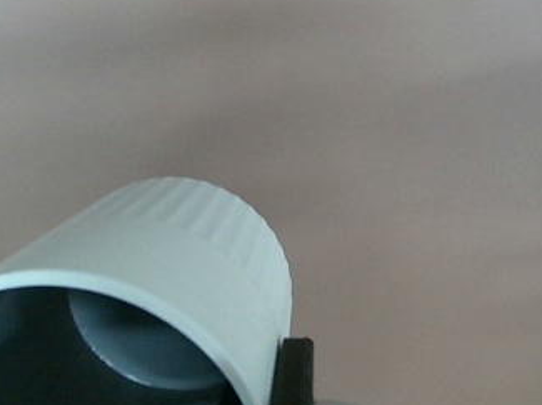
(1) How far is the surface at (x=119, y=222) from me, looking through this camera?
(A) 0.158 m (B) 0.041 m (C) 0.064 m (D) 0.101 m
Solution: (A) 0.158 m
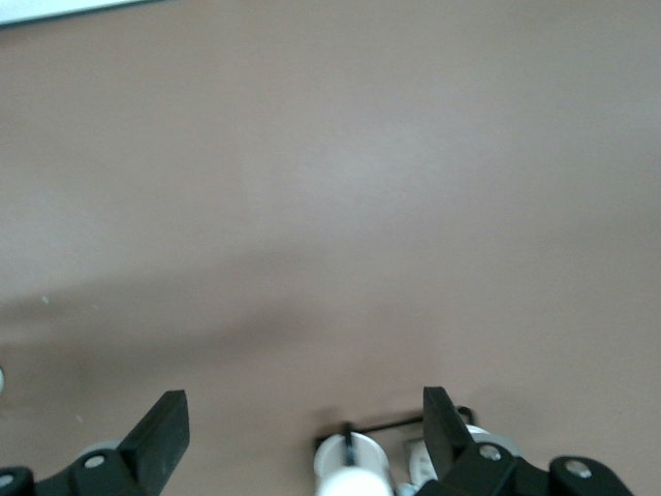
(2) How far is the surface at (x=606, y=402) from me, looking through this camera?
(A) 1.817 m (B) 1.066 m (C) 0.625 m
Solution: (C) 0.625 m
